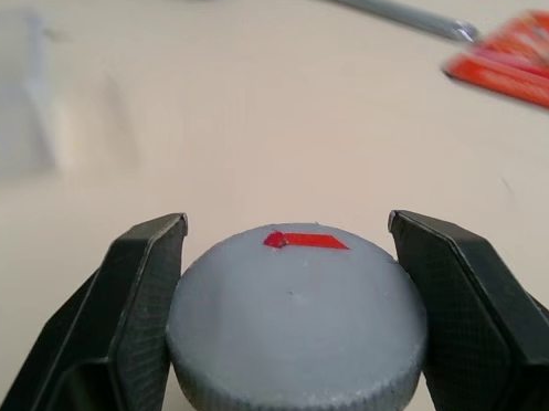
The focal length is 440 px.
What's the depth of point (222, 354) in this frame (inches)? 2.7
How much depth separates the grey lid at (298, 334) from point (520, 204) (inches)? 5.1
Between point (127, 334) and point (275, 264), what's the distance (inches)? 1.2
